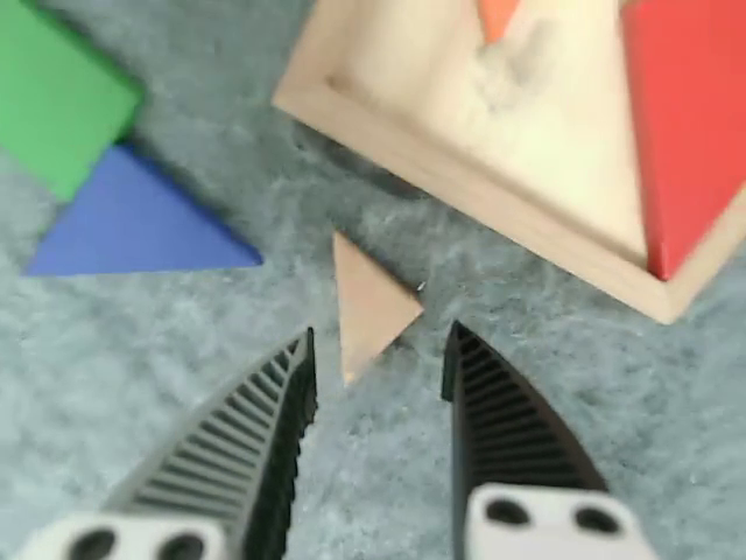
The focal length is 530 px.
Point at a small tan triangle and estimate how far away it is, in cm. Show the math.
Location: (371, 306)
Edges: (338, 308), (420, 302)
Apparent span = sqrt((420 - 338)**2 + (308 - 302)**2) = 82 px
Actual span ~ 2.4 cm
Depth = focal length * actual span / apparent span = 530 * 2.4 / 82 = 15.5 cm
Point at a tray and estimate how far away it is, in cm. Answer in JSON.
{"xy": [466, 193], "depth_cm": 13.7}
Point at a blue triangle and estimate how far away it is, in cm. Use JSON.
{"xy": [134, 228], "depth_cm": 14.4}
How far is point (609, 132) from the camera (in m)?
0.136
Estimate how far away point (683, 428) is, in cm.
17.0
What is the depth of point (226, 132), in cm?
14.2
